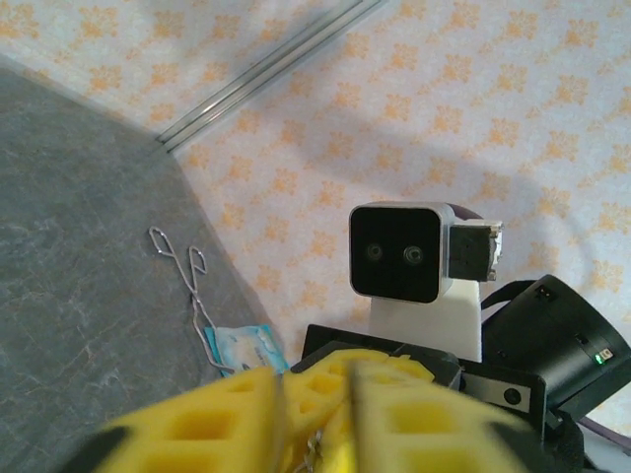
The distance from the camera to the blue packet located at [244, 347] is 55 cm.
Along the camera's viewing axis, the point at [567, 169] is 62 cm out.
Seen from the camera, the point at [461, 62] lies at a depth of 66 cm.
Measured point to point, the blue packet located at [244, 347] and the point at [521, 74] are 62 cm apart.
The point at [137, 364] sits 36 cm from the camera.
